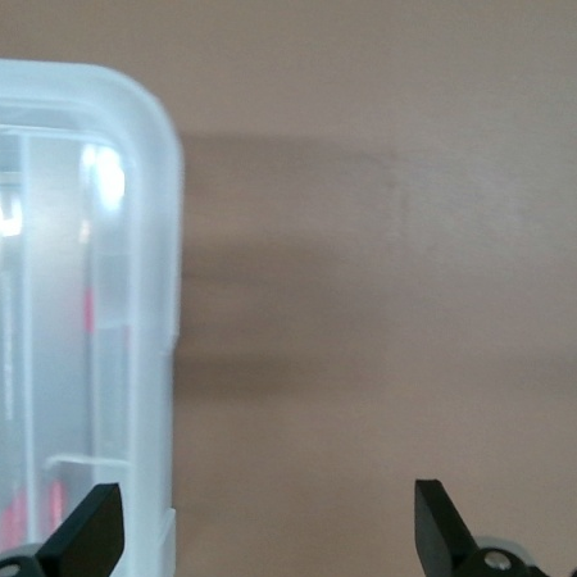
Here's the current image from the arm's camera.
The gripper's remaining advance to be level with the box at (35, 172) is 194 mm.
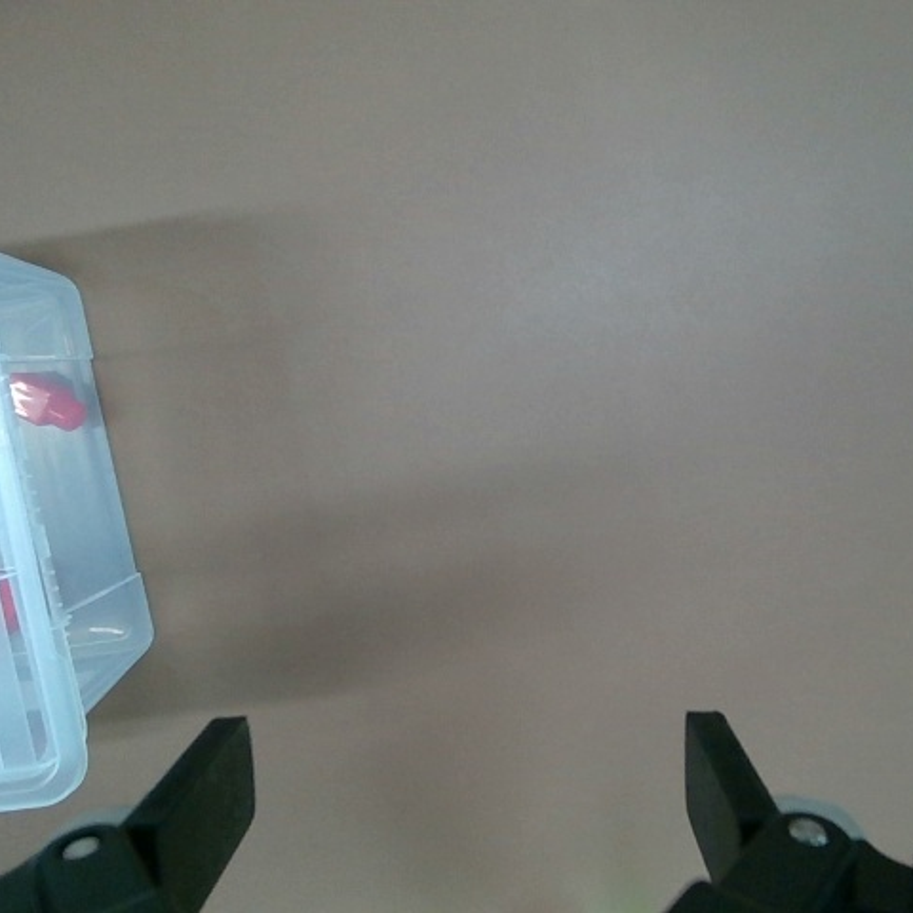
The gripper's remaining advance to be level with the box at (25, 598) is 274 mm.
